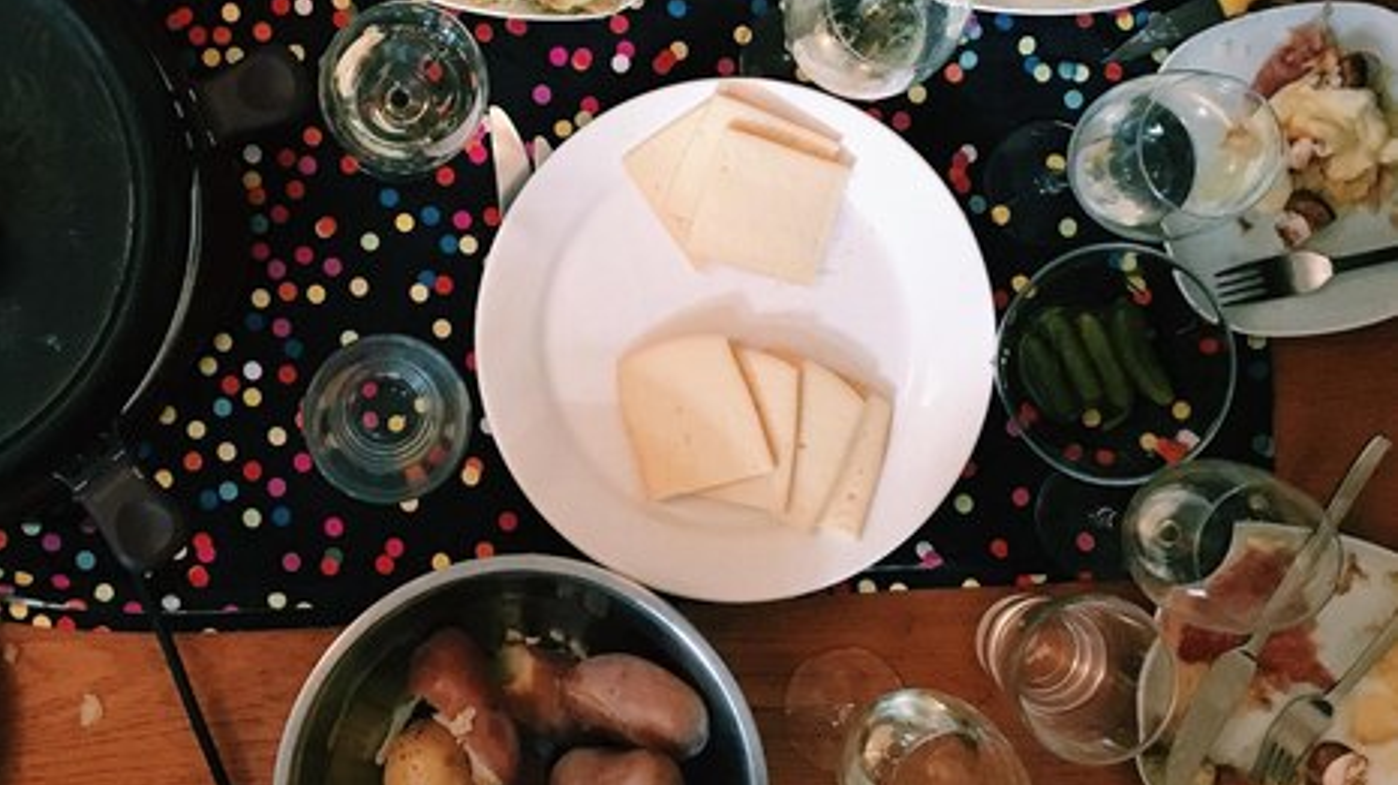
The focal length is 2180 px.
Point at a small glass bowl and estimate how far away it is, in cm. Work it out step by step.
Pixel: (1113, 362)
Endpoints: (1002, 320), (1228, 407)
Size in the image = sqrt((1228 - 1002)**2 + (407 - 320)**2) = 242 px
Real size ~ 12.7 cm
Depth = focal length * real size / size in the image = 2180 * 12.7 / 242 = 114.4 cm
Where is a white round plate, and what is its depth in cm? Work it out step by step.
Pixel: (647, 293)
Endpoints: (479, 359), (990, 335)
Size in the image = sqrt((990 - 479)**2 + (359 - 335)**2) = 512 px
Real size ~ 26.9 cm
Depth = focal length * real size / size in the image = 2180 * 26.9 / 512 = 114.5 cm
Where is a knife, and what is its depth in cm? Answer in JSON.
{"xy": [1249, 654], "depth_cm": 112.9}
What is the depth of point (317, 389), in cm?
113.9
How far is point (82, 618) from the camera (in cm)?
112.2
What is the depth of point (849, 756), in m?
1.11
